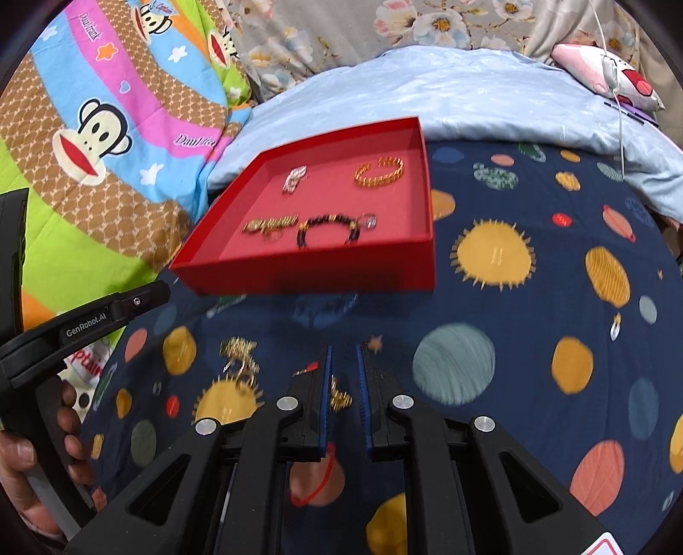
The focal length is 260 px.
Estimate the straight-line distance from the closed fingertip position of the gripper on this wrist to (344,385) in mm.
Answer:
36

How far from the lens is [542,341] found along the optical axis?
0.128 meters

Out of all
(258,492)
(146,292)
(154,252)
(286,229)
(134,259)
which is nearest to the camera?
(258,492)

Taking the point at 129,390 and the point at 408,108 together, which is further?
the point at 408,108

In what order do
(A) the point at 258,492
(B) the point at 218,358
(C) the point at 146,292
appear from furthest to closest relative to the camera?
(B) the point at 218,358 > (C) the point at 146,292 > (A) the point at 258,492

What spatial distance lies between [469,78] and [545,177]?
18.58 inches

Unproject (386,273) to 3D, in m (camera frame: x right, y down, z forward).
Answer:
(0.028, -0.009, 0.168)

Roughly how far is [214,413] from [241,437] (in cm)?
13.0

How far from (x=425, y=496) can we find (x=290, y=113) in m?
0.683

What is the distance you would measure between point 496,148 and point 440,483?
1.213 ft

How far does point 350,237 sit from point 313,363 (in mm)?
114

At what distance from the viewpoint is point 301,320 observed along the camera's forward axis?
18.6 cm

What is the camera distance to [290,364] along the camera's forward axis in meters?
0.177

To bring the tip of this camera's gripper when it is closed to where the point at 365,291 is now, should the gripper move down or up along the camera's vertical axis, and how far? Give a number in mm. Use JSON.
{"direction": "up", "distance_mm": 34}

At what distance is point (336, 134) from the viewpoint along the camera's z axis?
1.040 ft

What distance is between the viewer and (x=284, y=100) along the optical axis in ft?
2.340

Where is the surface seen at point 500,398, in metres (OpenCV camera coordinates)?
(0.088, 0.062, 0.120)

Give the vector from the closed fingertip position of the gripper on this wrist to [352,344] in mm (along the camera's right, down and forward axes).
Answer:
(5, 0, 38)

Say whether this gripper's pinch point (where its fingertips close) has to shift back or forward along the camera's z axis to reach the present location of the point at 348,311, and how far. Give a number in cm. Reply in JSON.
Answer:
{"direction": "forward", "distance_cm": 5.2}

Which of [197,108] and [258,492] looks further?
[197,108]

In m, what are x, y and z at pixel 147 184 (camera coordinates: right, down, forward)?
(-0.391, -0.207, 0.394)

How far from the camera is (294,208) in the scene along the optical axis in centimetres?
30.3

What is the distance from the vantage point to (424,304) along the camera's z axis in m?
0.170

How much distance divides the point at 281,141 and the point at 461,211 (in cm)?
32.4

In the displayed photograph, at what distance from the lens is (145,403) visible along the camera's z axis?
0.188 metres

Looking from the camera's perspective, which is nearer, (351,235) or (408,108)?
(351,235)

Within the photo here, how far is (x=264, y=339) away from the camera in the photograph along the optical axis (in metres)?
0.195
